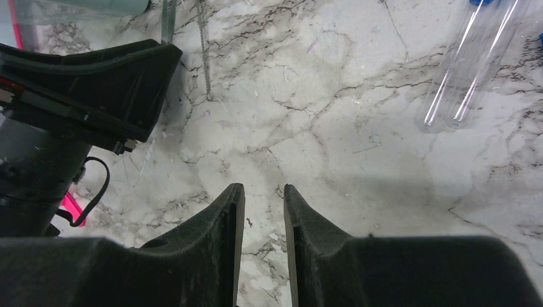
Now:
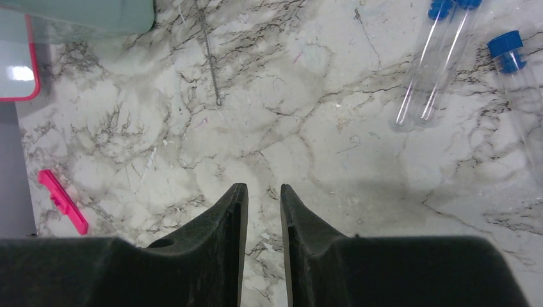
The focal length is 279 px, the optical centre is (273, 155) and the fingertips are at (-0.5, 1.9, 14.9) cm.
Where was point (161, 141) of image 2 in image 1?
[160, 133]
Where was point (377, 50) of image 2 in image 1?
[404, 39]
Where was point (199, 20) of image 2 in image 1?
[199, 1]
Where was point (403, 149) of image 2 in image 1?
[429, 151]
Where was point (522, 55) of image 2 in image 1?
out of view
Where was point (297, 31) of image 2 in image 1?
[311, 16]
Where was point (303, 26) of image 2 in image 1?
[318, 10]
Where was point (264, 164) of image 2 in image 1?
[273, 162]
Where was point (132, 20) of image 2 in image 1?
[124, 1]
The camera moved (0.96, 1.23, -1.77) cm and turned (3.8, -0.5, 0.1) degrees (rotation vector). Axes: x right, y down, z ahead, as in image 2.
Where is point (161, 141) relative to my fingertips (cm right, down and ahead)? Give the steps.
Same point in image 1: (160, 133)
Lens distortion: small
With the camera's turn undone = (160, 133) rotated by (-3.8, 0.5, -0.1) degrees = (163, 152)
Shift in y = 152 − 141 = 11 px
Pixels from centre = 152 − 155 = -3 px
Depth = (focal length × move down − pixels from centre × move ahead) / shift = (279 × 1.23 − (-3) × (-1.77)) / 11 = (343.17 − 5.31) / 11 = 337.86 / 11 = 30.7 cm
Right of the camera = (x − centre x) × depth / focal length = (161 − 273) × 30.7 / 279 = -12.3 cm
Down from the camera = (y − centre y) × depth / focal length = (141 − 155) × 30.7 / 279 = -1.5 cm
Offset = (right, down, depth) − fingertips = (-12.3, -1.5, 30.7) − (-0.5, 1.9, 14.9) = (-11.8, -3.4, 15.8) cm
Would the fingertips close on that exact spot? no
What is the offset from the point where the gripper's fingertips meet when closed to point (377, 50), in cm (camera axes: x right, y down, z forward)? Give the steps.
Same point in image 1: (404, 39)
Lens distortion: small
With the camera's turn undone = (404, 39) rotated by (-3.8, 0.5, -0.1) degrees = (404, 60)
Shift in x = 404 − 377 = 27 px
Pixels from centre = 404 − 273 = 131 px
Depth = (focal length × move right − pixels from centre × move ahead) / shift = (279 × 0.96 − 131 × (-1.77)) / 27 = (267.84 − (-231.87)) / 27 = 499.71 / 27 = 18.5 cm
Right of the camera ≈ 7.0 cm
Down from the camera ≈ -7.1 cm
Offset = (right, down, depth) − fingertips = (7.0, -7.1, 18.5) − (-0.5, 1.9, 14.9) = (7.5, -9.0, 3.6) cm
Would the fingertips close on that exact spot? no
